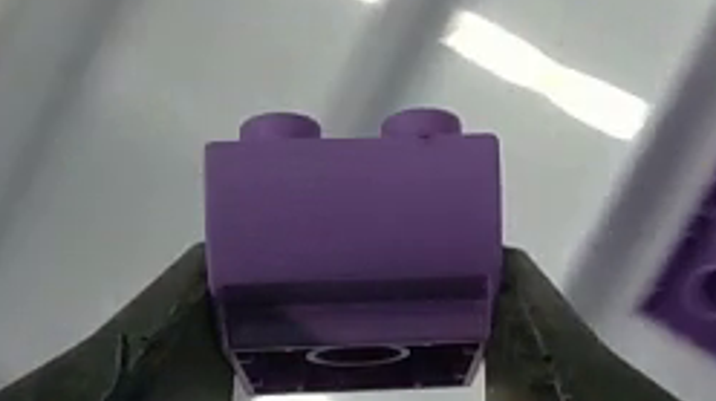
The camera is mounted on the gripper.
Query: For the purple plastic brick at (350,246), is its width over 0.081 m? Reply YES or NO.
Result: NO
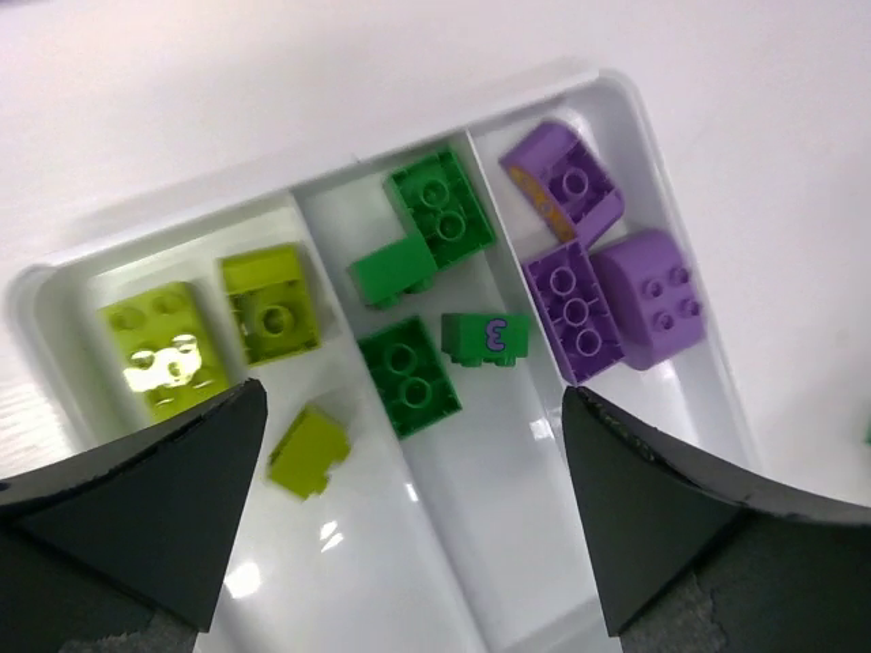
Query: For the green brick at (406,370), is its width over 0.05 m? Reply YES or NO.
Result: NO
